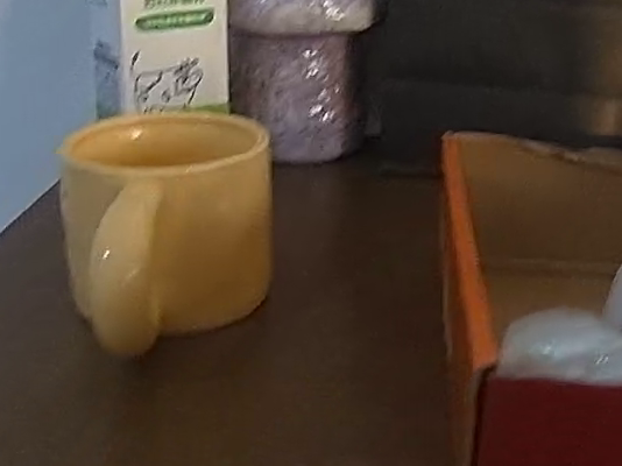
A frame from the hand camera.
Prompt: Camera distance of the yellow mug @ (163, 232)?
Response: 0.341 m

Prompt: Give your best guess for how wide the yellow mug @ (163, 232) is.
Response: 0.093 m

